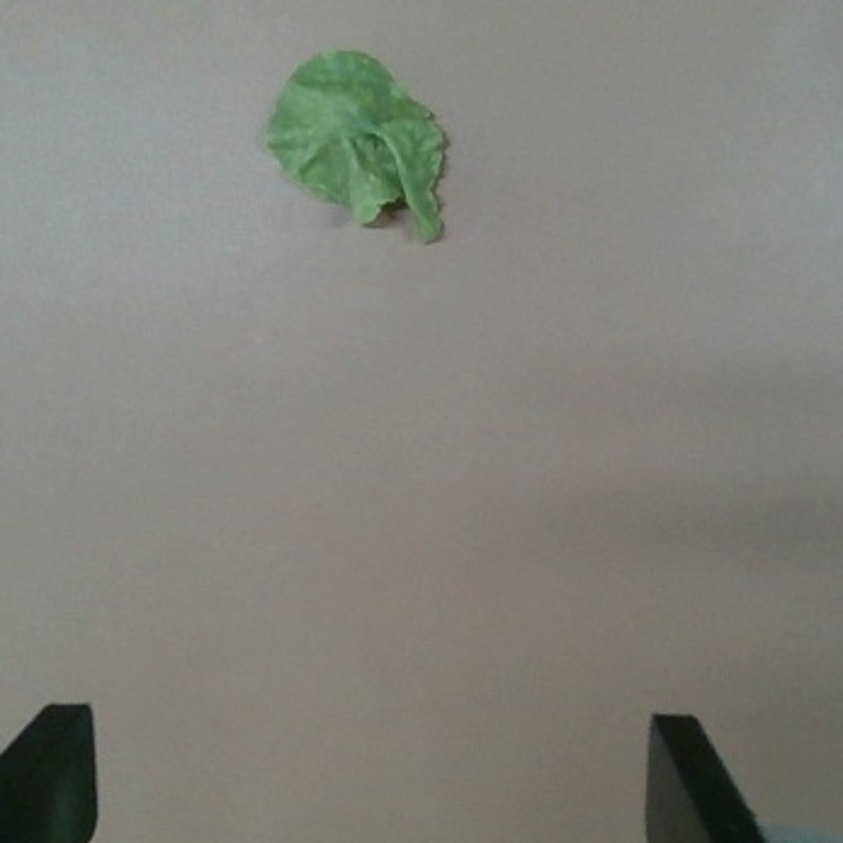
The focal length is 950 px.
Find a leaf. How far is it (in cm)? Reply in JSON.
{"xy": [353, 137], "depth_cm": 59.5}
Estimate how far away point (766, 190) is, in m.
0.61
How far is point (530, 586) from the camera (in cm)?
65.6
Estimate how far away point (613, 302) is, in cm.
62.6
